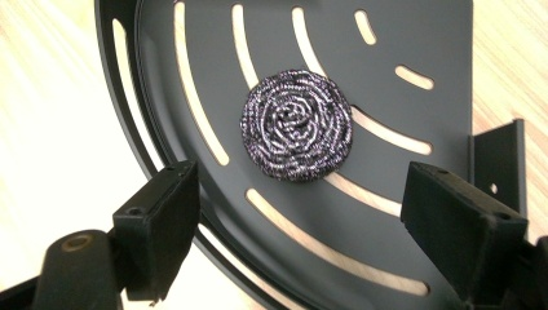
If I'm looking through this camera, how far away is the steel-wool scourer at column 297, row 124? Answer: about 136mm
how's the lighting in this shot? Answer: it's bright, with the left side of the surface looking washed out.
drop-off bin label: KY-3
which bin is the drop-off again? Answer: bin KY-3
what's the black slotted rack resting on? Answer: it's on a light wood-look surface.
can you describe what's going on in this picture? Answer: a round, dark, coiled scourer sits on a black slotted rack or tray with a curved edge. the rack is on a light wood-look surface, and two black gripper fingers reach in from the lower left and right.
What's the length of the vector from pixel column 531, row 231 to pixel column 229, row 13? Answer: about 228mm
